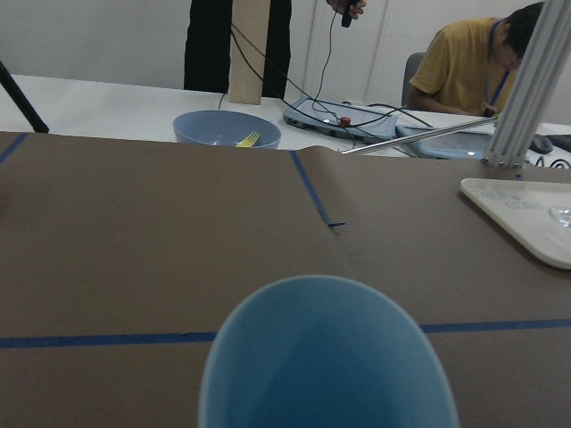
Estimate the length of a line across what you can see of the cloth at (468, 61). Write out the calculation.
Actual size ≈ 29.8 cm
Endpoints: (432, 42), (501, 79)
Apparent size = √((501 − 432)² + (79 − 42)²) = 78 px
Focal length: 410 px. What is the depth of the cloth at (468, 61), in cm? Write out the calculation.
Depth = focal length × actual size / apparent size = 410 × 29.8 / 78 = 156.6 cm
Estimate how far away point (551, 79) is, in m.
0.667
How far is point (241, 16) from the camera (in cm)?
110.6
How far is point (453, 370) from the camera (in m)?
0.334
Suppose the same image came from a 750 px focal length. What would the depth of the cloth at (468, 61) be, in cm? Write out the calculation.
Depth = focal length × actual size / apparent size = 750 × 29.8 / 78 = 286.5 cm
